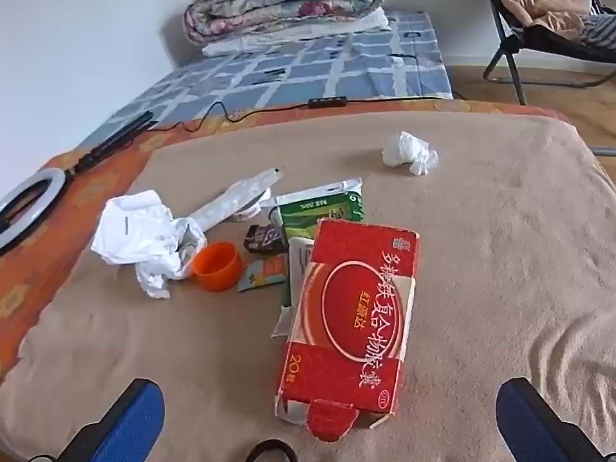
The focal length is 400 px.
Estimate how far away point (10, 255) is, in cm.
50.6
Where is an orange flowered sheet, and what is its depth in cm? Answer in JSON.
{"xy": [4, 293], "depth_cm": 43.6}
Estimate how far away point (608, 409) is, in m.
0.215
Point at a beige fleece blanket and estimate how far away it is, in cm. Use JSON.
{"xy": [540, 281], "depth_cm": 30.2}
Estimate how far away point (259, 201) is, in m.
0.426
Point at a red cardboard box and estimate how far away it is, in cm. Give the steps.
Pixel: (347, 342)
Edge pixels: (293, 323), (406, 342)
Size in pixels = sqrt((406 - 293)**2 + (342 - 323)**2) = 115 px
Real size ~ 7.6 cm
Depth = focal length * real size / size in pixels = 400 * 7.6 / 115 = 26.4 cm
